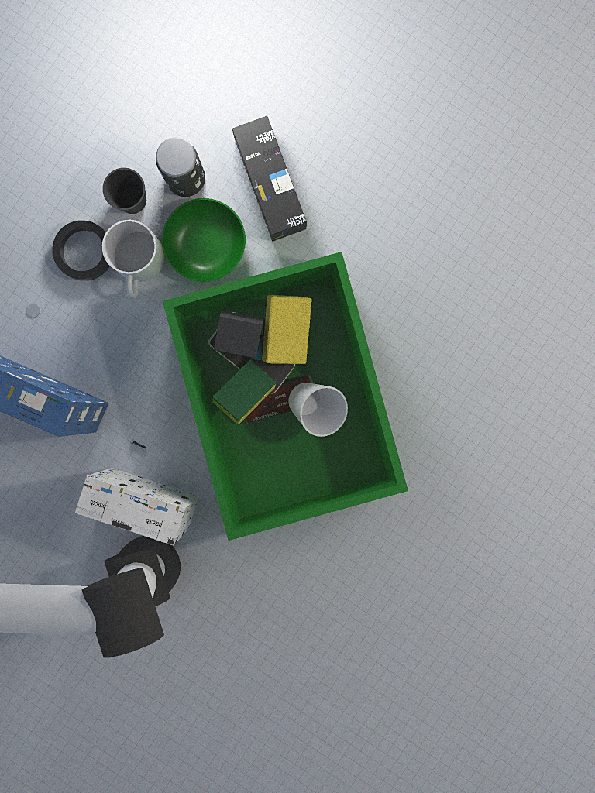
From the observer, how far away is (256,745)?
1.735 metres

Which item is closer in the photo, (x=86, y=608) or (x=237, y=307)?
(x=86, y=608)

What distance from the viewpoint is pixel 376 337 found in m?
1.744

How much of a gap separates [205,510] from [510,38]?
100.5 centimetres

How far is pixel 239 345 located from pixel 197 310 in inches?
6.73

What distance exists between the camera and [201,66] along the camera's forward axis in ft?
5.741

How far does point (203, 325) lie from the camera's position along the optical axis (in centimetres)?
174.1

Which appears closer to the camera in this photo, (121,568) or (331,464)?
(121,568)

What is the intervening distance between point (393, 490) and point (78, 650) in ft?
2.108

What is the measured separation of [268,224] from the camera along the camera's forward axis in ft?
5.505

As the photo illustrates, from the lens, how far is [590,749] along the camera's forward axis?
68.31 inches

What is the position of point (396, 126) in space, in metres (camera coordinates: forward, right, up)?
(1.748, 0.177, 0.483)

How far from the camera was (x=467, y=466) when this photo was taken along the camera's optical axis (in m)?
1.741

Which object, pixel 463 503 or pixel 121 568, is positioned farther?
pixel 463 503

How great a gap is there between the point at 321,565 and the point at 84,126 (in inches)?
35.08

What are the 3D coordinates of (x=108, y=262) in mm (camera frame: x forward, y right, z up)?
(1642, -318, 226)

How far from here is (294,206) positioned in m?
1.678
